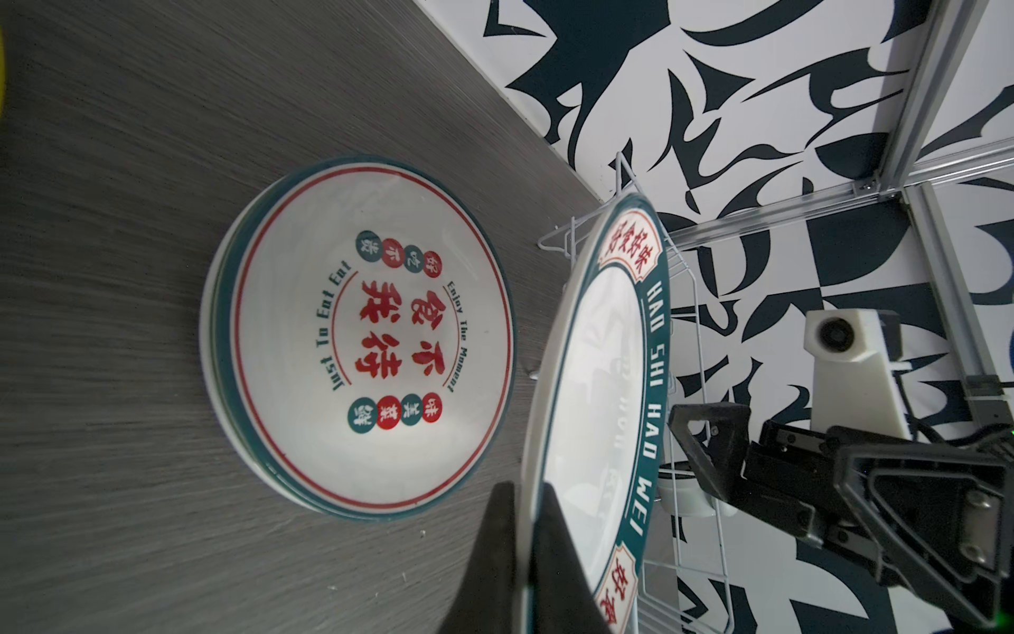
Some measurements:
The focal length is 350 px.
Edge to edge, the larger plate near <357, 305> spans 20.4 cm.
